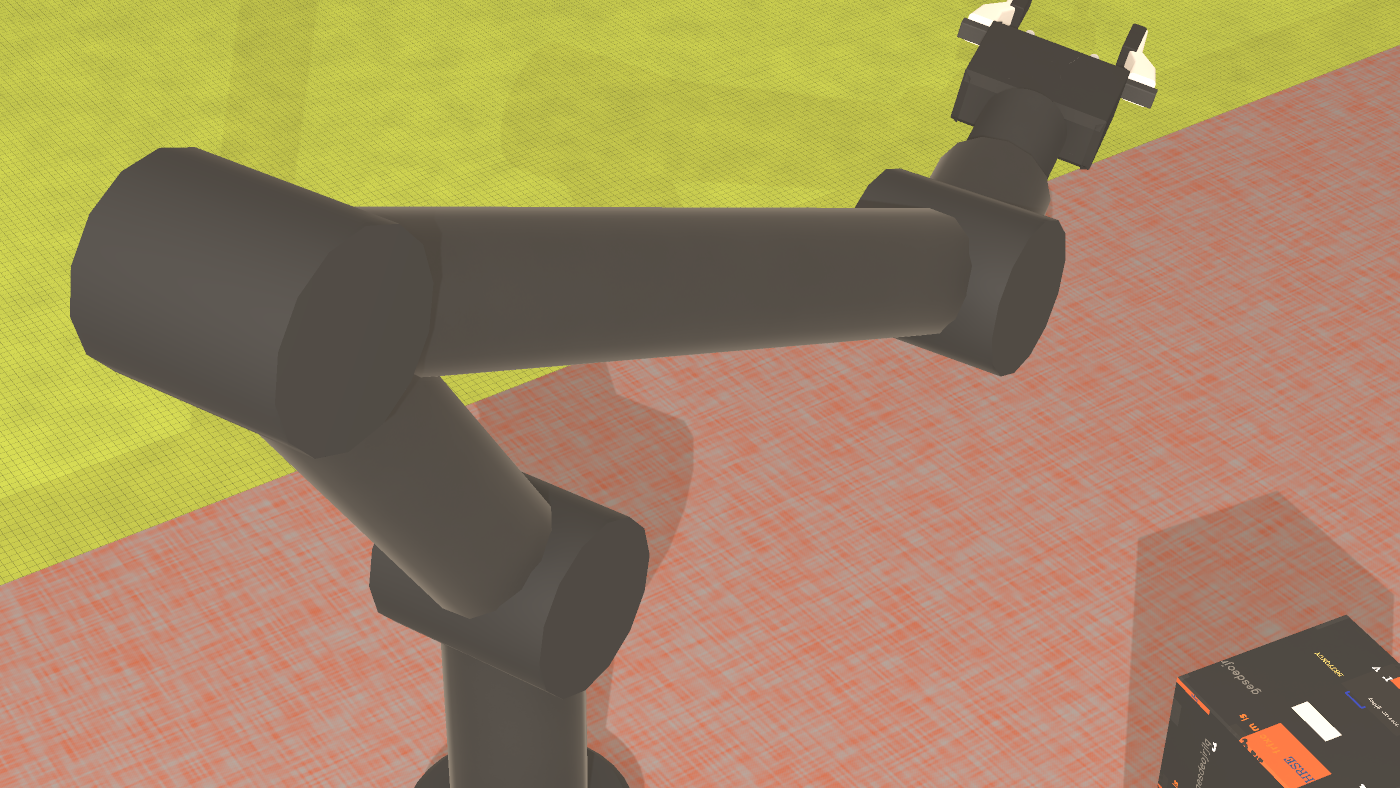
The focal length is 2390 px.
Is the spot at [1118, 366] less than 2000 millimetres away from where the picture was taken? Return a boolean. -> true
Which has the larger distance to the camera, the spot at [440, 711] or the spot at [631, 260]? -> the spot at [440, 711]
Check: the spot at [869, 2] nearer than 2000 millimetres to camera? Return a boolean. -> false
